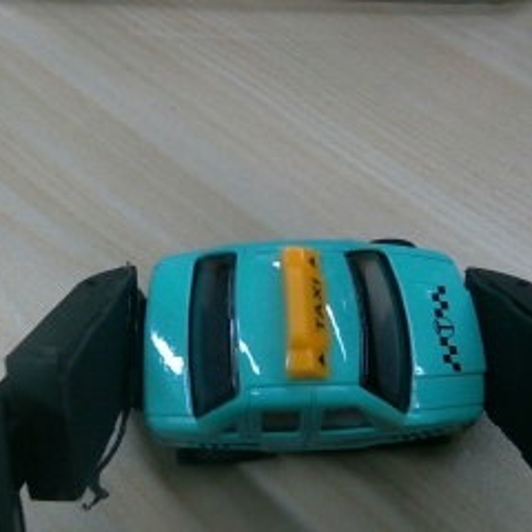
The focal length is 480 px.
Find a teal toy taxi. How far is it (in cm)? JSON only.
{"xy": [315, 338], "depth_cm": 7.3}
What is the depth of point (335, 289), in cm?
8.0
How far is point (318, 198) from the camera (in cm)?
12.2
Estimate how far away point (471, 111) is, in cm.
13.2
